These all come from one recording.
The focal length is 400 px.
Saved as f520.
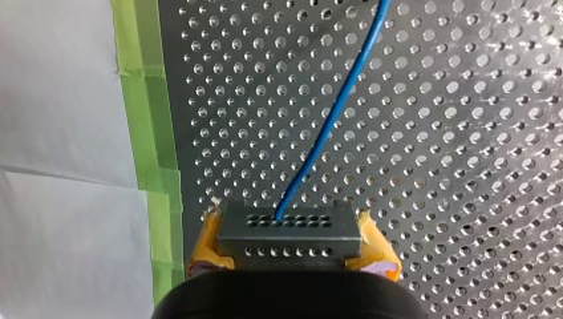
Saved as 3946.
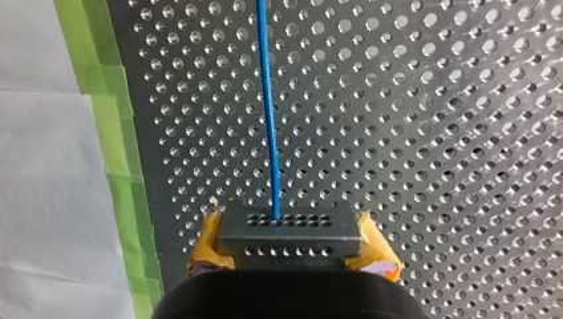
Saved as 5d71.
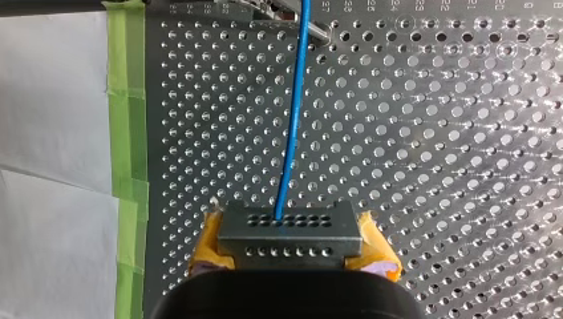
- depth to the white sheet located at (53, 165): 50.6 cm.
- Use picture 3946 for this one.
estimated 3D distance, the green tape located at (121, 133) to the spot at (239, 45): 14.8 cm.
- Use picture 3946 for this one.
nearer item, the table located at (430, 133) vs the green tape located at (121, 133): The table.
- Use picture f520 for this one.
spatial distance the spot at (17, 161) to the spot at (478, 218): 50.2 cm.
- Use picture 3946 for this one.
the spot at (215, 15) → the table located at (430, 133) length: 19.3 cm.
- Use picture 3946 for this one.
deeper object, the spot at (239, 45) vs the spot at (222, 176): The spot at (222, 176).
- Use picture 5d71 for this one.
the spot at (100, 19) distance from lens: 44.3 cm.
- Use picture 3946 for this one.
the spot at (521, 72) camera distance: 28.6 cm.
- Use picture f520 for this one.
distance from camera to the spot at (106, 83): 40.4 cm.
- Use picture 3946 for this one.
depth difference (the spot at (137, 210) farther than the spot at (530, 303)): 5.7 cm.
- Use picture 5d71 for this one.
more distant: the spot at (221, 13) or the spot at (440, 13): The spot at (221, 13).
